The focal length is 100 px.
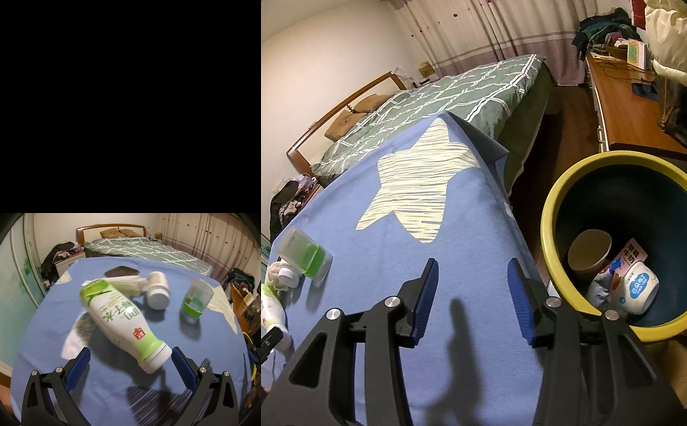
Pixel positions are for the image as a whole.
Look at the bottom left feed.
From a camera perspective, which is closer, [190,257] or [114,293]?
[114,293]

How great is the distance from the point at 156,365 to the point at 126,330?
47mm

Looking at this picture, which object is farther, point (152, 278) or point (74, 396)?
point (152, 278)

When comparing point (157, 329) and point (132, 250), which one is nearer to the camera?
point (157, 329)

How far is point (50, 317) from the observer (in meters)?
0.162

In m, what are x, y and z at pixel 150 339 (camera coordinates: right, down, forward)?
(0.022, 0.019, 0.101)

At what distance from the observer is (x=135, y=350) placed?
0.101m

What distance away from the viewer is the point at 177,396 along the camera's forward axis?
9.3 centimetres

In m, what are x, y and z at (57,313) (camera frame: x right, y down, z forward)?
(-0.152, -0.016, 0.169)

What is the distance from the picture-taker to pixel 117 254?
0.951 metres

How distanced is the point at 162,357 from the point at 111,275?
0.202m

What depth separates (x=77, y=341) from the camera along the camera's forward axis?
13.7 centimetres

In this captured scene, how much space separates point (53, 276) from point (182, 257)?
2211 millimetres

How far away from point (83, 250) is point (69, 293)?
6.202 feet

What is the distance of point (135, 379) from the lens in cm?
11.0

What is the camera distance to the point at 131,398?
95mm

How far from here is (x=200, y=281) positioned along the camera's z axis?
5.68 inches
